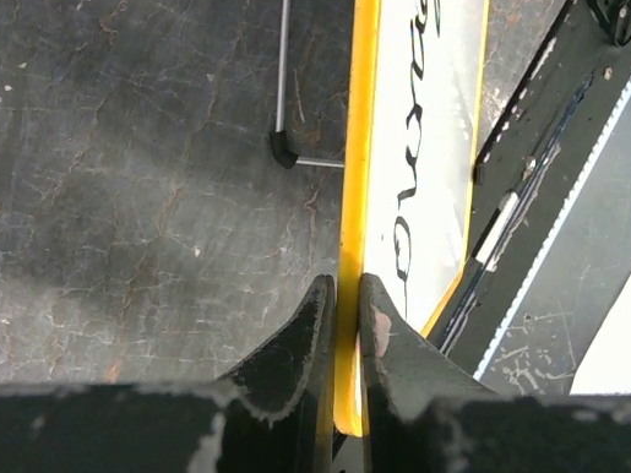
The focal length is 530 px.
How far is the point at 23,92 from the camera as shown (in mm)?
276

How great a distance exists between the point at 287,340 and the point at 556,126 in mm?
450

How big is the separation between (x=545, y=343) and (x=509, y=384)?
0.059m

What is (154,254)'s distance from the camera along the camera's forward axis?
32.4cm

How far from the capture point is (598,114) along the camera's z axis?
0.492 meters

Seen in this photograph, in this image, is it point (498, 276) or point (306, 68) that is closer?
point (306, 68)

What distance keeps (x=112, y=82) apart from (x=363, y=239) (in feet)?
0.714

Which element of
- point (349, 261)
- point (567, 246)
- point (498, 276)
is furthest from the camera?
point (567, 246)

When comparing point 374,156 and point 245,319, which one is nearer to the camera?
point 374,156

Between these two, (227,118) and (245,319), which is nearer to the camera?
(227,118)

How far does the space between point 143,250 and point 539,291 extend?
0.366 meters

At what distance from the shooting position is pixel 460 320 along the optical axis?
45.2 centimetres

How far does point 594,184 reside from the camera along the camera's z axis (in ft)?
1.674

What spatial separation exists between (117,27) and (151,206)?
0.100 m

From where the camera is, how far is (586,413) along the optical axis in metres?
0.033

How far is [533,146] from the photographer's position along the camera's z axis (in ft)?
1.509

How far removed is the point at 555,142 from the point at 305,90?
0.846 feet

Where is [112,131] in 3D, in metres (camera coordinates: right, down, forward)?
(-0.112, -0.058, 0.299)

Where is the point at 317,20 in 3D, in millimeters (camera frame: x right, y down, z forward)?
(2, -141, 341)

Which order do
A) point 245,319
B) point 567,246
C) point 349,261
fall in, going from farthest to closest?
1. point 567,246
2. point 245,319
3. point 349,261

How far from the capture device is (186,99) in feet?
1.028

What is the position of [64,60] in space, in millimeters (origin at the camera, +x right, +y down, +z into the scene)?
(-130, -92, 281)

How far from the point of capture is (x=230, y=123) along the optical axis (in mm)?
329
